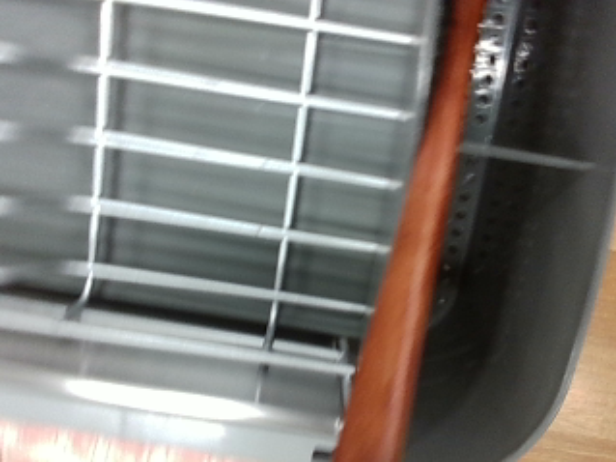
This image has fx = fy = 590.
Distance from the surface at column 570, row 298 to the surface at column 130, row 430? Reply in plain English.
Roughly 15.2 cm.
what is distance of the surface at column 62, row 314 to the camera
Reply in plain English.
Its depth is about 25.6 cm.
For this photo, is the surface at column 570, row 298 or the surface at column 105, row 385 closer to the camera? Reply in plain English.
Going with the surface at column 570, row 298.
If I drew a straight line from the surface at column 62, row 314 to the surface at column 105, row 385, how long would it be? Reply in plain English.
Roughly 6.3 cm in a straight line.
